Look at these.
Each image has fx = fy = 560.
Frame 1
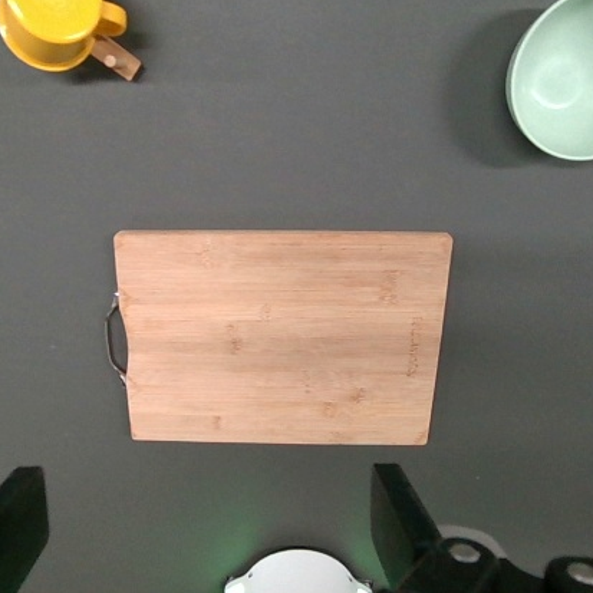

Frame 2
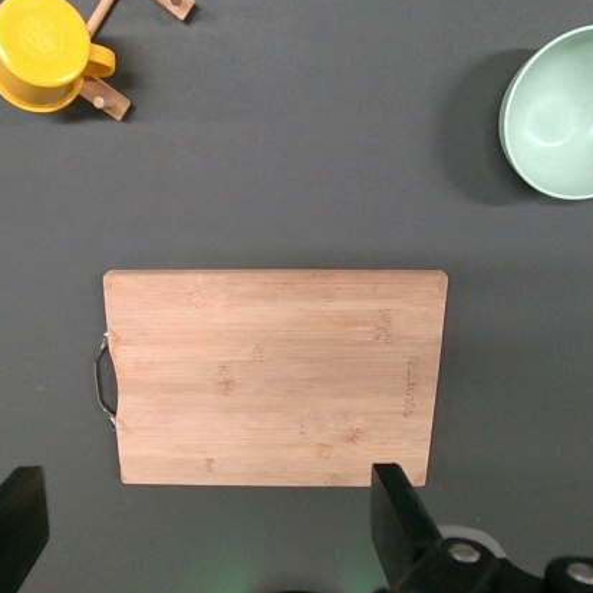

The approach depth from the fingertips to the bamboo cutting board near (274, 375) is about 39.6 centimetres.
